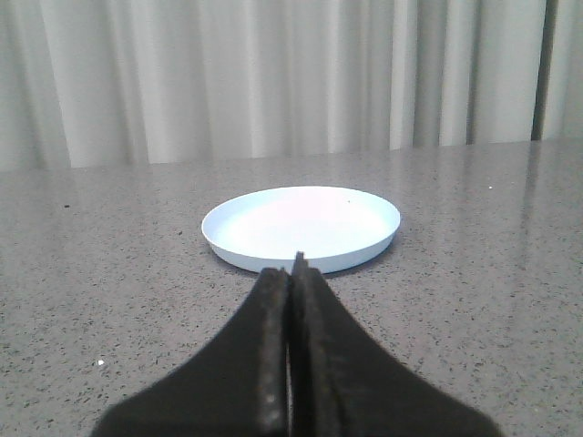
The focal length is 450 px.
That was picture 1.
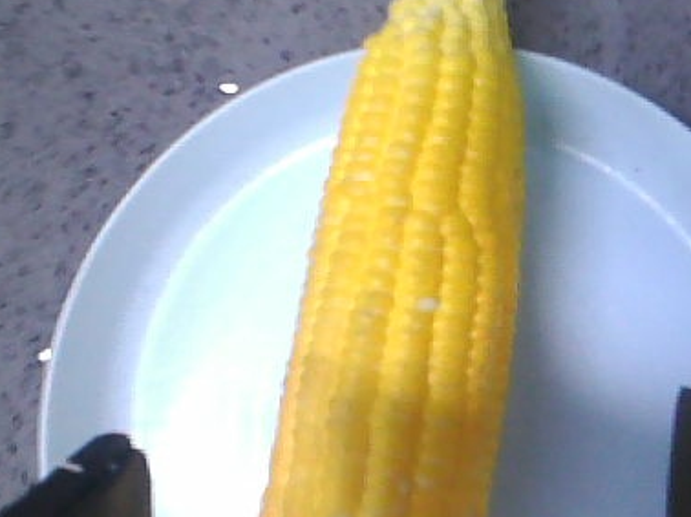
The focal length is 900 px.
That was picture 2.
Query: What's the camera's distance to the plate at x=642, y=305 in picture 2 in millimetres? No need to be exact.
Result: 210 millimeters
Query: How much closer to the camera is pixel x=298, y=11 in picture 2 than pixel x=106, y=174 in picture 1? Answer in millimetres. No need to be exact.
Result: 453 millimeters
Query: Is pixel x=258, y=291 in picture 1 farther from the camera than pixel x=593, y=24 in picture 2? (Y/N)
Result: N
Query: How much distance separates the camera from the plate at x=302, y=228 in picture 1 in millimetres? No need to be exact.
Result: 446 millimeters
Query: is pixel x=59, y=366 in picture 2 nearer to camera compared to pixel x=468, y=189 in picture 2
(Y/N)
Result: N
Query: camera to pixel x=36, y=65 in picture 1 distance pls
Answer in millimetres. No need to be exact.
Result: 693 millimeters
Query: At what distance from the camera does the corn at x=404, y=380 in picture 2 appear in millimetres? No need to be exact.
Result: 174 millimeters
